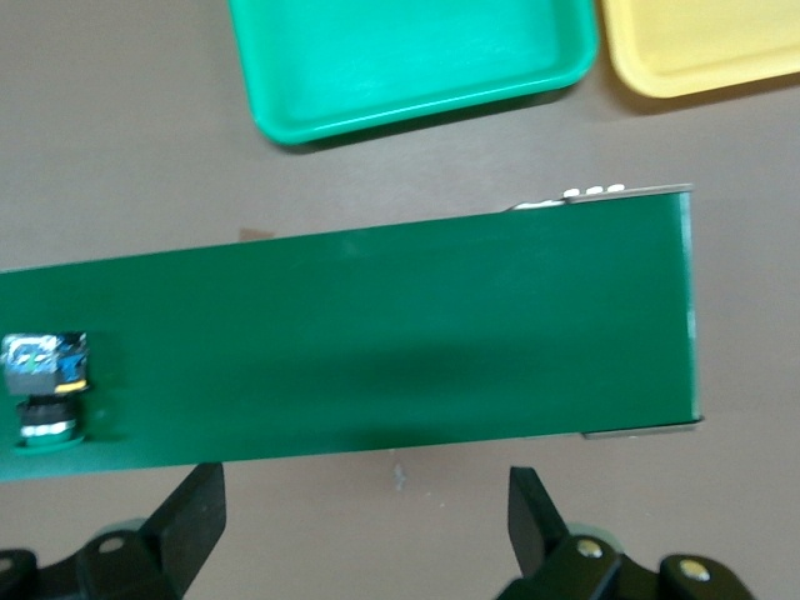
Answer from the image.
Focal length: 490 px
1. where's the green tray located at (343, 65) from the tool tip, lateral vertical and depth
I need it in centimetres.
Left 3.3 cm, up 21.6 cm, forward 23.3 cm.
